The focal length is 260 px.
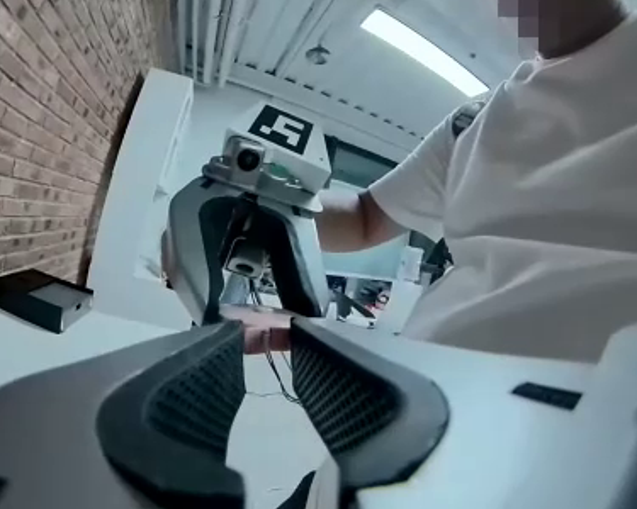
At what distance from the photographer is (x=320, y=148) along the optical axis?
8.35 inches

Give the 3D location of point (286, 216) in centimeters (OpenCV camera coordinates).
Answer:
(-2.4, -2.8, 19.1)

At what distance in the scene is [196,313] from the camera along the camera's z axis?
118 mm

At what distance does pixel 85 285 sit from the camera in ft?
3.725

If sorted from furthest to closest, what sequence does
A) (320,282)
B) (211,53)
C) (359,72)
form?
(359,72) > (211,53) > (320,282)

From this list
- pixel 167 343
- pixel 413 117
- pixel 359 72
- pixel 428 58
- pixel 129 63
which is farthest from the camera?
pixel 413 117

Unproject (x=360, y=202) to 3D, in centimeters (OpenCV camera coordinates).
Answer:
(7.1, -8.3, 42.3)

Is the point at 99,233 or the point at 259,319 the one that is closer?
the point at 259,319

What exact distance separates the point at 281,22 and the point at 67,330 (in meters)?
2.535

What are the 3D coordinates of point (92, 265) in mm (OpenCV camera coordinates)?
(-1130, 119, 1019)

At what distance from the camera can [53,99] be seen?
418 millimetres

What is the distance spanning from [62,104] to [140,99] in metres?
0.634

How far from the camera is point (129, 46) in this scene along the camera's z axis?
0.730 m

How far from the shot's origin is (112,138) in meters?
0.970

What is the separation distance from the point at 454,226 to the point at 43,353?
82.2 cm

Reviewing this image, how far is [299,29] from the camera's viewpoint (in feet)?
5.620

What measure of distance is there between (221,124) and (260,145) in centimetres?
268.9

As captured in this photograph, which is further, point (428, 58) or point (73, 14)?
point (428, 58)

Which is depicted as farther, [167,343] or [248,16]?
[248,16]

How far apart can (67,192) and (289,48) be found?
2.319m

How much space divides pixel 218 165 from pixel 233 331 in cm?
12.9

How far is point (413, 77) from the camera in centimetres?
223.5

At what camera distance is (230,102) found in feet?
7.710
